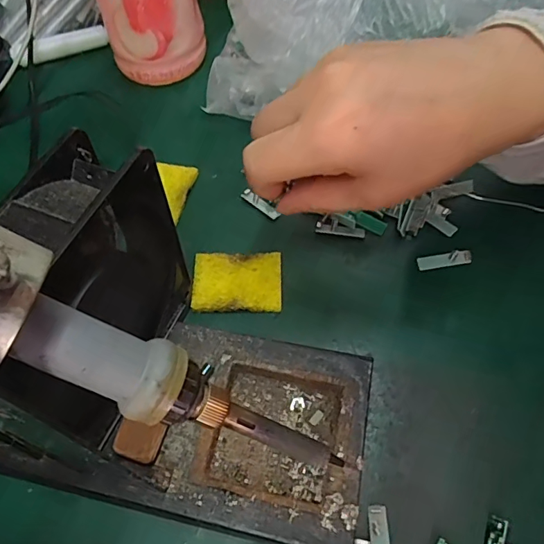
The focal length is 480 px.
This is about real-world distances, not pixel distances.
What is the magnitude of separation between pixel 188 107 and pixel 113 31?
83 millimetres

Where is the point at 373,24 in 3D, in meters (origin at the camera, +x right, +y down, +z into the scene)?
(0.056, -0.140, 0.282)

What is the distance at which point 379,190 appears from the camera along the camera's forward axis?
0.23m

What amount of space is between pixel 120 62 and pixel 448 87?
30.2 cm

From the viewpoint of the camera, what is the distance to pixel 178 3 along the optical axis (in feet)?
1.23

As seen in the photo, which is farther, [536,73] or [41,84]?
[41,84]

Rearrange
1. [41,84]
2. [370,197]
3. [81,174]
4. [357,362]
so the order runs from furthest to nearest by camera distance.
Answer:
[41,84] → [357,362] → [370,197] → [81,174]

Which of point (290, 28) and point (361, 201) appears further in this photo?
point (290, 28)

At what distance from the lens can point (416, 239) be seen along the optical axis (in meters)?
0.33

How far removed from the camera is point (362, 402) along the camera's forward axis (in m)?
0.26

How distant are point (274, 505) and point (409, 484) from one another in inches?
2.75

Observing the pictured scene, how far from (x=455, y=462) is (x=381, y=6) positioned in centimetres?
25.4

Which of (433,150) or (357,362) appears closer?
(433,150)

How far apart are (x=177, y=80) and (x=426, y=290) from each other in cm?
27.5

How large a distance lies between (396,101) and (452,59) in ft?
0.11

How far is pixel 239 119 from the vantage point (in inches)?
14.97

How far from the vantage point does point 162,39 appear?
38.5cm

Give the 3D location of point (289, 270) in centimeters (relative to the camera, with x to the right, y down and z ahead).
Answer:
(1.0, -0.1, 32.2)

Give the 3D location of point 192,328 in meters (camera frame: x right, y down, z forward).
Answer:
(-0.047, 0.034, 0.282)

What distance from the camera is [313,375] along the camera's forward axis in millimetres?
263

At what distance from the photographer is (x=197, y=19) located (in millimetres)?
401

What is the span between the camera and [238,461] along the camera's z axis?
0.821 ft

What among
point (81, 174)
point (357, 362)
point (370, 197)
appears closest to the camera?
point (81, 174)
